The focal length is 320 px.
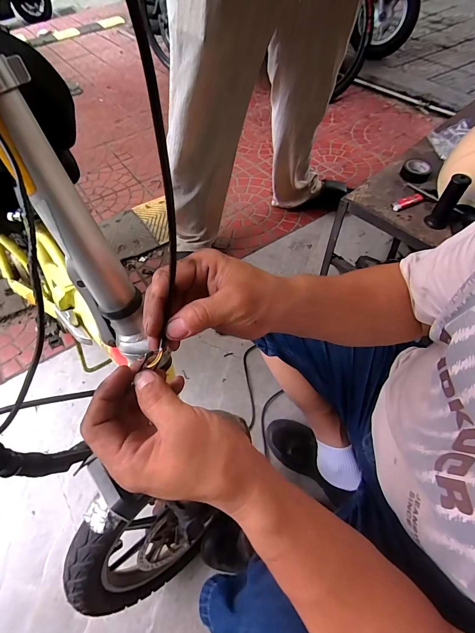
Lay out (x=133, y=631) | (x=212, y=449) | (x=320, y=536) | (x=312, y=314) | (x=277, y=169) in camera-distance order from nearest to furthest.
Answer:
(x=212, y=449)
(x=320, y=536)
(x=312, y=314)
(x=133, y=631)
(x=277, y=169)

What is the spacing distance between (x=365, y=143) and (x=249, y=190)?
0.680m

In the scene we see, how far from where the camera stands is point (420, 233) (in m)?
0.693

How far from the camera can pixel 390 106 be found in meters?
1.833

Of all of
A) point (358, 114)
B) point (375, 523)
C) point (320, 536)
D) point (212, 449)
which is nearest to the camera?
point (212, 449)

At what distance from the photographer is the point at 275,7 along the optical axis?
1.933 feet

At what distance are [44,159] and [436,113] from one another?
213.7 centimetres

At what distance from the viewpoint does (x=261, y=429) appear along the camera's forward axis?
2.759 ft

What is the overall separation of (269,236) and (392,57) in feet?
5.898

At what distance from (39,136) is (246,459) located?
0.277 meters

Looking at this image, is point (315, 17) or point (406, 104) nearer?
point (315, 17)

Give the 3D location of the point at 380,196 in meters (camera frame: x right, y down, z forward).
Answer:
(0.342, -0.287, 0.765)

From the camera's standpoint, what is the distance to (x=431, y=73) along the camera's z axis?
1.937 m

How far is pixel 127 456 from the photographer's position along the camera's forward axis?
0.734 feet

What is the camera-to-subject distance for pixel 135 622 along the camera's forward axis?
64.6 centimetres

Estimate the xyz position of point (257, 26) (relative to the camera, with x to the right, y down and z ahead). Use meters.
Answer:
(0.039, -0.560, 0.615)

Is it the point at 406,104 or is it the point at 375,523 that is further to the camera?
the point at 406,104

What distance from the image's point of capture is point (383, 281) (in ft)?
1.251

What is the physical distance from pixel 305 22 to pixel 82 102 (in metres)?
1.907

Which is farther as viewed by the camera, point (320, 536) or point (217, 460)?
point (320, 536)

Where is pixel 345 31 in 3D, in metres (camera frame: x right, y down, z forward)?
(0.246, -0.649, 0.728)

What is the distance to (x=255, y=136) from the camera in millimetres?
1715

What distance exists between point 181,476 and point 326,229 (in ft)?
3.757
